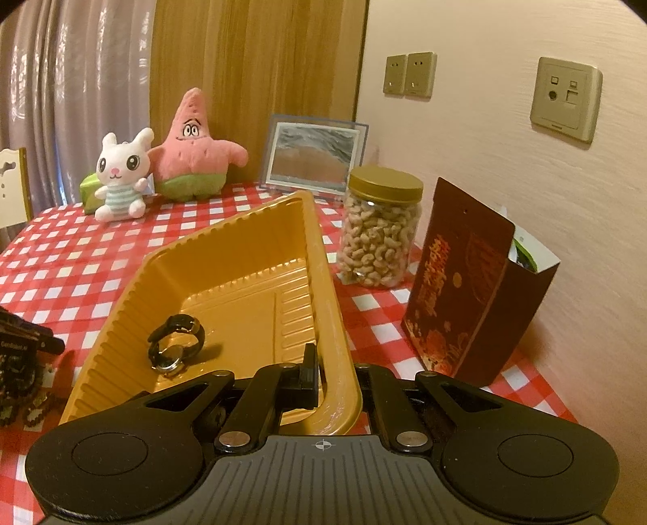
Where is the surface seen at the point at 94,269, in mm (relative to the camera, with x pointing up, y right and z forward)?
(14, -350, 366)

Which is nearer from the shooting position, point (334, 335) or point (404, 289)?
point (334, 335)

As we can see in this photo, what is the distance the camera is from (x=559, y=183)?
229mm

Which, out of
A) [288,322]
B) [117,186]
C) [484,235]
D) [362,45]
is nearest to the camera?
[484,235]

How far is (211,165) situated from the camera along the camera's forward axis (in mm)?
553

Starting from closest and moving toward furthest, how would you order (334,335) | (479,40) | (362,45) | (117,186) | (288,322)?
(334,335) < (288,322) < (479,40) < (117,186) < (362,45)

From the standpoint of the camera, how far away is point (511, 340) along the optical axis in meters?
0.218

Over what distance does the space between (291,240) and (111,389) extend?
0.211m

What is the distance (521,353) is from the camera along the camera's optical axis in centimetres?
29.4

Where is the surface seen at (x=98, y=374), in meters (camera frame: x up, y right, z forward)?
(-0.067, -0.158, 0.162)

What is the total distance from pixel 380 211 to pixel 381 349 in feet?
0.517

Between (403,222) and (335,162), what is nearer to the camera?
(403,222)

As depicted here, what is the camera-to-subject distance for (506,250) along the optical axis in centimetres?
16.6

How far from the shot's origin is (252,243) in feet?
0.970

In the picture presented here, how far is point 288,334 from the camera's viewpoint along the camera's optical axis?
0.221 m

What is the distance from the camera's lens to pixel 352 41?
1.844 ft

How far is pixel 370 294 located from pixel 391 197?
122 mm

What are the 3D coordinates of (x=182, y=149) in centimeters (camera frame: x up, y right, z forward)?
(25.7, -27.8, 51.3)

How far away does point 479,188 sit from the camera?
35.3cm

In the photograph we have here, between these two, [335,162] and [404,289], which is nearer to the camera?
[404,289]

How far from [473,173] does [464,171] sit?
0.019 meters

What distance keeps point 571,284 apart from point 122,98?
5.698 feet

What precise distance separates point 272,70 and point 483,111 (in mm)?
484
